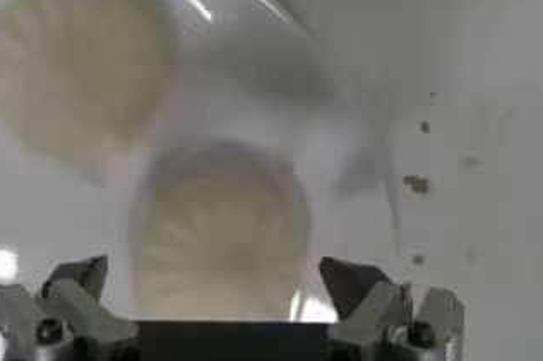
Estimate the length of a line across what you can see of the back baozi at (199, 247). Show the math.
Real size ≈ 8.3 cm
Opposite edges: (132, 247), (305, 247)
Apparent size = 305 - 132 = 173 px
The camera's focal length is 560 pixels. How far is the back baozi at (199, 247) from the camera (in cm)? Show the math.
Depth = focal length * real size / apparent size = 560 * 8.3 / 173 = 26.9 cm
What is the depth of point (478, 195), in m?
0.286
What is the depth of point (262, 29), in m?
0.256
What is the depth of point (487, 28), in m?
0.285
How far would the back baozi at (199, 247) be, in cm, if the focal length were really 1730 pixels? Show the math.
Depth = focal length * real size / apparent size = 1730 * 8.3 / 173 = 83.0 cm
